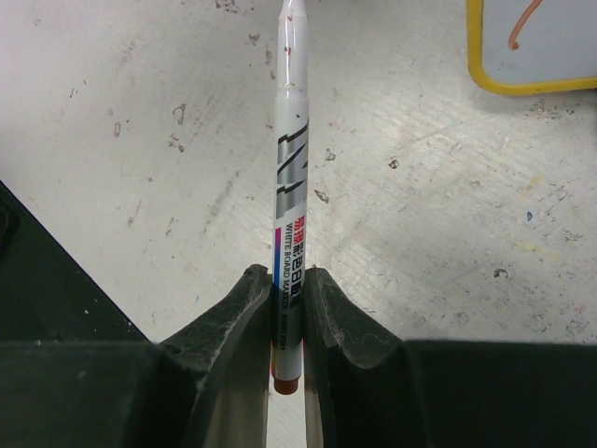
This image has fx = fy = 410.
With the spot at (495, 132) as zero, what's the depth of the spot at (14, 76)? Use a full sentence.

The difference in camera distance, the spot at (14, 76) minus the spot at (495, 132), is 15cm.

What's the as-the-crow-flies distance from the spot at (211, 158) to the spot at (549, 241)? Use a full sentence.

In the real scene, the spot at (211, 158) and the spot at (549, 241) are separated by 20cm, point to point.

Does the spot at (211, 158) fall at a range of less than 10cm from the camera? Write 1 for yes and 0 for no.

0

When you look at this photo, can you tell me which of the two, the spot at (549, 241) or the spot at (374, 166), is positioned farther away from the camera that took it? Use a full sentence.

In terms of distance to the camera, between the spot at (549, 241) and the spot at (374, 166) the larger belongs to the spot at (374, 166).

